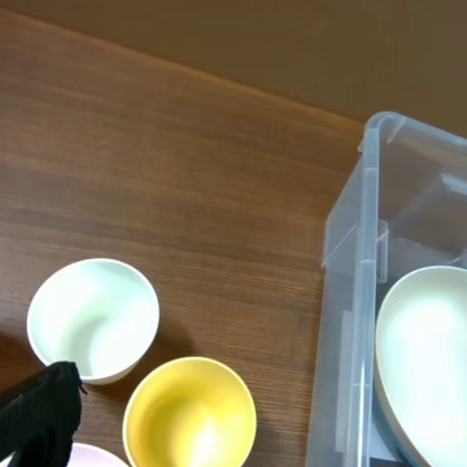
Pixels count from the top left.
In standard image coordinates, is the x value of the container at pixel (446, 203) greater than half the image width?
yes
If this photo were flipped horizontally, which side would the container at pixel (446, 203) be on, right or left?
left
